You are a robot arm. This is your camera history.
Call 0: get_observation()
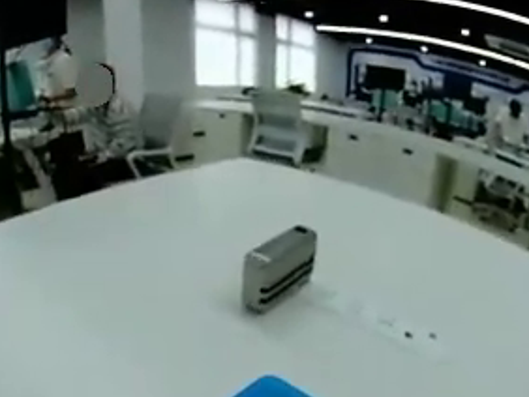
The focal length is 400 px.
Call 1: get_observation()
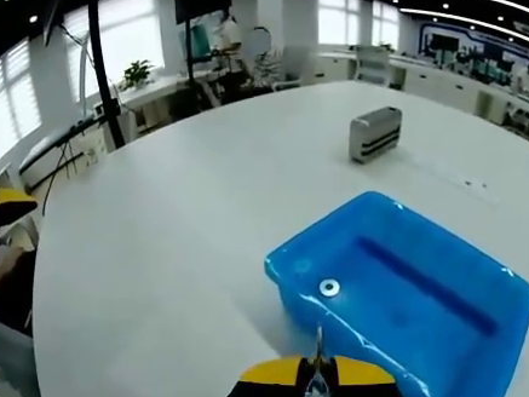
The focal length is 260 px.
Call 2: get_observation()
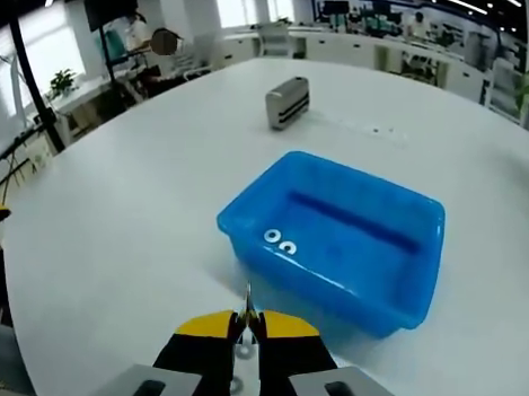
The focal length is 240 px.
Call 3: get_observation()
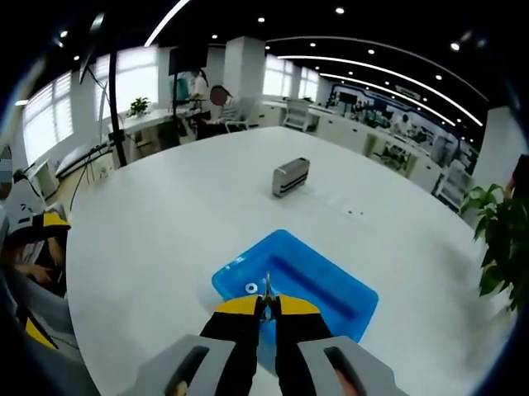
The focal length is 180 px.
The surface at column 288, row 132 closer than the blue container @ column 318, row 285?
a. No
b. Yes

a

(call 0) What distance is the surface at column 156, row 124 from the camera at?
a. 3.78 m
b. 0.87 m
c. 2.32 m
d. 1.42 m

c

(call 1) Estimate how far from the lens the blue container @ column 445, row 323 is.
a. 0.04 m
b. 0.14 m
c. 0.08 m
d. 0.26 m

b

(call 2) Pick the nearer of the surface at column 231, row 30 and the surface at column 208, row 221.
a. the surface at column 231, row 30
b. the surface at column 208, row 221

b

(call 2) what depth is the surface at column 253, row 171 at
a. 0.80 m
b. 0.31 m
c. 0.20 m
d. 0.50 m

b

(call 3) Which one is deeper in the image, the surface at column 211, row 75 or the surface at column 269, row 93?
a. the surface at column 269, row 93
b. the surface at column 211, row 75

a

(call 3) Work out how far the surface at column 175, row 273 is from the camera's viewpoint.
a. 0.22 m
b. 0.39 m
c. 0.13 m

a

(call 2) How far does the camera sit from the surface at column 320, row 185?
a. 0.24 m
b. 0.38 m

a

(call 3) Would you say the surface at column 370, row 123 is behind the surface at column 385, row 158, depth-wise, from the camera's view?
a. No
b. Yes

b

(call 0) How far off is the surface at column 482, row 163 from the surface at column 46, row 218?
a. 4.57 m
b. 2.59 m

b

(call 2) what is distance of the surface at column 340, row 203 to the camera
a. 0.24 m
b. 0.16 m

a

